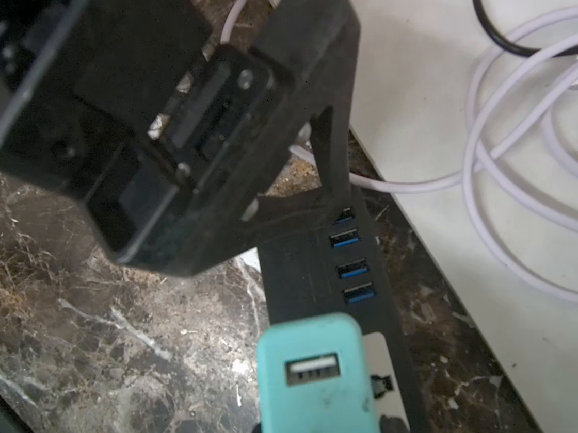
How far is the spot at (217, 135) located from the teal charger near (321, 416)?
=> 2.3 inches
How far is the spot at (284, 98) located from the white laptop near (559, 362)?
=> 5.6 inches
How far is the spot at (147, 17) located from the spot at (183, 270)?
=> 1.8 inches
How far is the spot at (421, 134) located from the spot at (17, 246)?
=> 9.9 inches
How much distance separates the camera from the teal charger near (321, 416)?
=> 2.8 inches
Camera distance of the spot at (284, 98)?
=> 2.8 inches
From where this photo was taken, how far away is the white laptop near (559, 362)?
=> 4.9 inches
Does the camera see the spot at (421, 134) from a shorter distance than the spot at (17, 246)?
=> Yes
